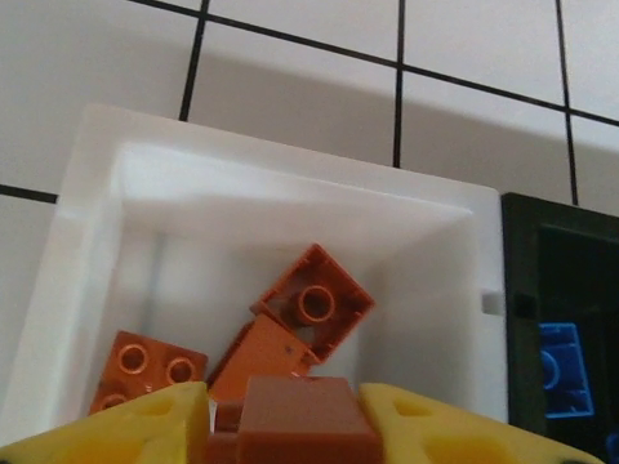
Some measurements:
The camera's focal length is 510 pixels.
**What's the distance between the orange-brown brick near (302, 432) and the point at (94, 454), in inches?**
Roughly 1.2 in

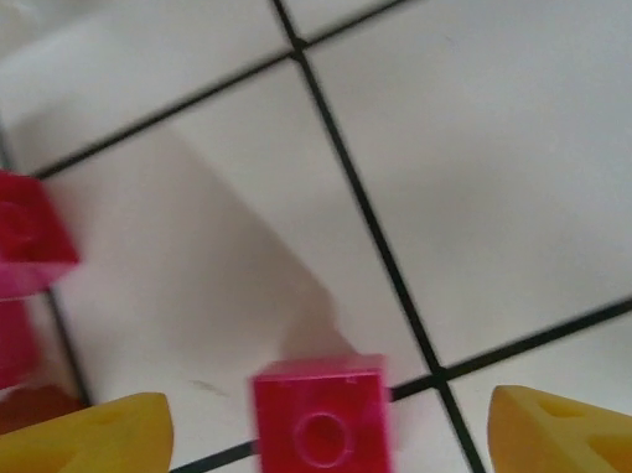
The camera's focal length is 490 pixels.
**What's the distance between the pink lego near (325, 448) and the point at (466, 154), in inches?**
Roughly 3.3 in

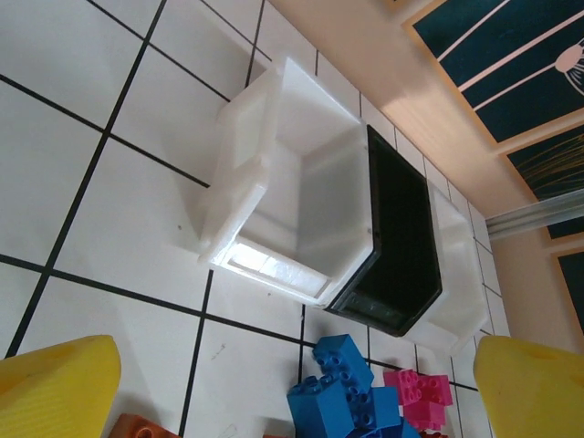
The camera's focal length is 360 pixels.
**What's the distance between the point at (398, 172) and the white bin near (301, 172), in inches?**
Roughly 4.4 in

